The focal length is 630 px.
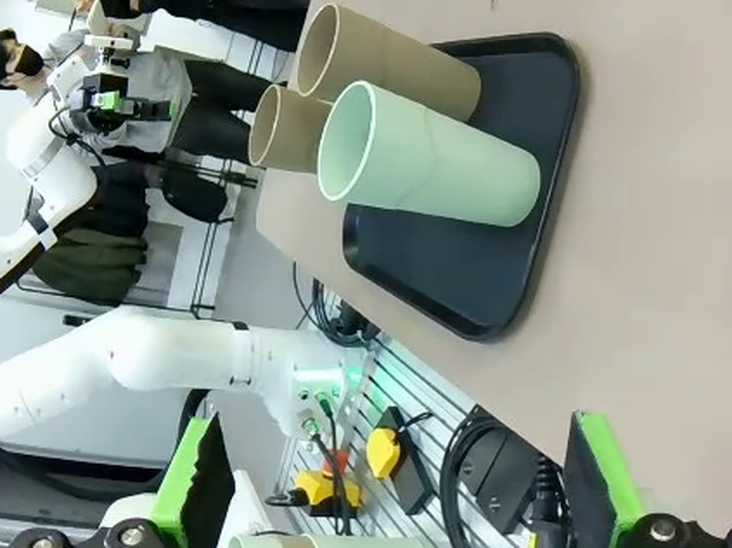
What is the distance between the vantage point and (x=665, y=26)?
1.260 ft

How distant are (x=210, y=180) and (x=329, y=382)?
3.529m

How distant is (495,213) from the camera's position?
47.5 cm

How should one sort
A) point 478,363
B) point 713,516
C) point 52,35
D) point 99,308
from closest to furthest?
point 713,516, point 478,363, point 52,35, point 99,308

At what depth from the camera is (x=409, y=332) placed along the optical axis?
62.0cm

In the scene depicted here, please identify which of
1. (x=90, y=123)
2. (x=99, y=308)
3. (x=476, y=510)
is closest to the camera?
(x=476, y=510)

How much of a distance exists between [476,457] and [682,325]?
1.297ft

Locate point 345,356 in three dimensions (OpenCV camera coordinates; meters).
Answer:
(-0.034, 0.134, 1.007)

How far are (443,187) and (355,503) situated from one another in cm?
65.6

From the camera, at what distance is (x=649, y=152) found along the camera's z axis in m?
0.390

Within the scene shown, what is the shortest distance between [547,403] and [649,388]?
9.3cm

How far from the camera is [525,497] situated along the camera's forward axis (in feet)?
2.044

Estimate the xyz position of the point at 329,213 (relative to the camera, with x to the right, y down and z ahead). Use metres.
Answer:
(-0.049, -0.081, 0.844)

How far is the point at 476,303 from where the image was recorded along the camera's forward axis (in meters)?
0.531

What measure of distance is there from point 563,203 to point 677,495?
0.230 metres

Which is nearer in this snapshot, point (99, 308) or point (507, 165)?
point (507, 165)

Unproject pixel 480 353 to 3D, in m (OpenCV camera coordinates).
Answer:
(0.095, 0.067, 0.519)

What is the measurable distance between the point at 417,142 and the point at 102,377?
0.659m

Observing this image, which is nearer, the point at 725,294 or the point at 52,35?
the point at 725,294

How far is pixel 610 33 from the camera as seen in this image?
432mm

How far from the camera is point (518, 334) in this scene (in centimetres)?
48.2

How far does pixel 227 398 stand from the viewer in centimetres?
410.6

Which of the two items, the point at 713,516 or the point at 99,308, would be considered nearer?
the point at 713,516
